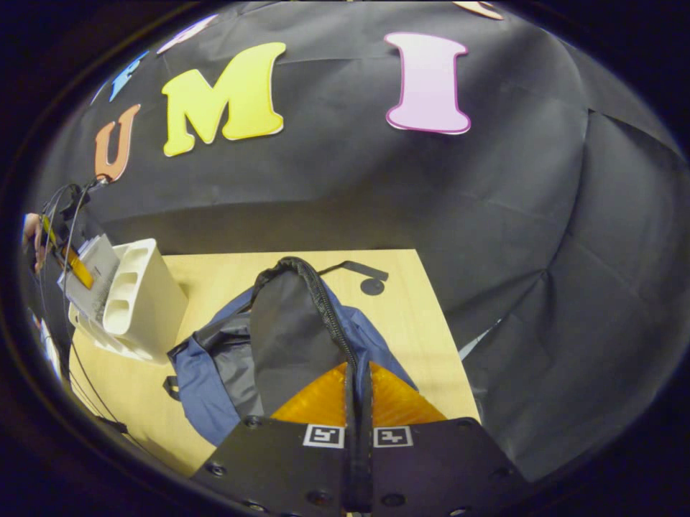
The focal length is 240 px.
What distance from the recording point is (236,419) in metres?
0.266

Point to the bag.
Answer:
[282,338]

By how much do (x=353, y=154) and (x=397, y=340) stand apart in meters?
0.438

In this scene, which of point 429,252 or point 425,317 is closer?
point 425,317

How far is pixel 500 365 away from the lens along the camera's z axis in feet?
2.218

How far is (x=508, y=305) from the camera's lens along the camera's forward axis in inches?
25.50

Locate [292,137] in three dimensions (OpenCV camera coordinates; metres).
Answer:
(-0.112, -0.294, 0.436)

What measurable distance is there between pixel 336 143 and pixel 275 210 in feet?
0.752

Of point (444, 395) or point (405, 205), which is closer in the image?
point (444, 395)

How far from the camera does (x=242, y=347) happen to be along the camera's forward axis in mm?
387

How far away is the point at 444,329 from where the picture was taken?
446 millimetres

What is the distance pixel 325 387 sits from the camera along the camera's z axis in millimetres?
101

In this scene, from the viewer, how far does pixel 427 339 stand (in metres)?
0.428

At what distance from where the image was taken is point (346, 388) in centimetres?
10.0

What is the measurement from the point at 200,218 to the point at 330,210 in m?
0.367

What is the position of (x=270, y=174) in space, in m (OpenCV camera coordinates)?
(-0.168, -0.218, 0.490)

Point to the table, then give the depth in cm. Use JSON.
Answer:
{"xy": [405, 317], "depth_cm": 47.7}

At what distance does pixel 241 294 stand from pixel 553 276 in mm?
854

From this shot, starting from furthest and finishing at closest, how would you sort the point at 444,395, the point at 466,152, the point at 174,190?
1. the point at 174,190
2. the point at 466,152
3. the point at 444,395
